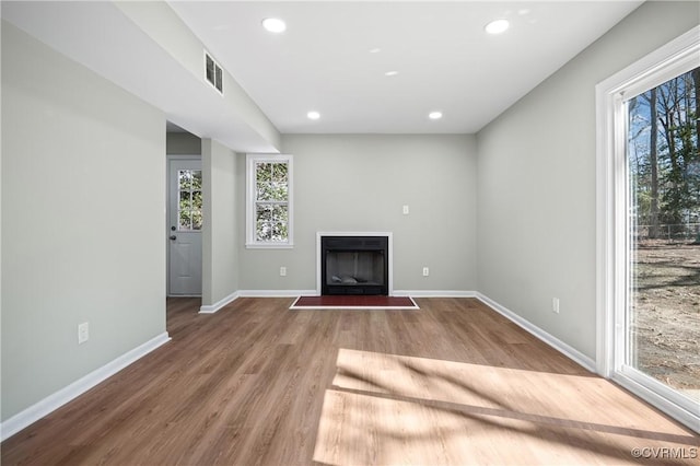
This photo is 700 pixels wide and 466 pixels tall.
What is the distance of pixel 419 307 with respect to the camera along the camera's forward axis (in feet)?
14.0

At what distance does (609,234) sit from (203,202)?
4017 mm

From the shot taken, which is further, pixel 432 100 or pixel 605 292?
pixel 432 100

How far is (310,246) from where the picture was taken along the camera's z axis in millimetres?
4914

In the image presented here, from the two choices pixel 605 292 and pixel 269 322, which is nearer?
pixel 605 292

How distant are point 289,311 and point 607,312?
3.18m

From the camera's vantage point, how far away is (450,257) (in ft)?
16.1

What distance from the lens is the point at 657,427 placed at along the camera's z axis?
5.60ft

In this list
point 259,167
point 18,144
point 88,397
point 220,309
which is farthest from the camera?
point 259,167

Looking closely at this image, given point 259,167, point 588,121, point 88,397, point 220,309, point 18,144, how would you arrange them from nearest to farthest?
point 18,144 < point 88,397 < point 588,121 < point 220,309 < point 259,167

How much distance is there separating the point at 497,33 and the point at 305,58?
1.42 m

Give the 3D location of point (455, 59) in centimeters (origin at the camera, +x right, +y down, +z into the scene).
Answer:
(85, -140, 264)

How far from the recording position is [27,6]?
148 centimetres

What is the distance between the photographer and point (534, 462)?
1458mm

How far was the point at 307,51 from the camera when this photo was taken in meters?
2.51

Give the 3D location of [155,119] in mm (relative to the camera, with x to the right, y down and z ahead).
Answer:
(-1710, -997, 2879)

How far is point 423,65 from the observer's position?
273 cm

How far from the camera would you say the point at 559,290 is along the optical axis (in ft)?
9.26

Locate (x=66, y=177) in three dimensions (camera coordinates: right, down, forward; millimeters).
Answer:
(-1728, -336, 1990)

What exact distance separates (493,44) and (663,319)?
7.06 ft

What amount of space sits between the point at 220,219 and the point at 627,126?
165 inches

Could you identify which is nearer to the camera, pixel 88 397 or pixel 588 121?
pixel 88 397

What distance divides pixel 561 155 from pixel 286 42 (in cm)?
241
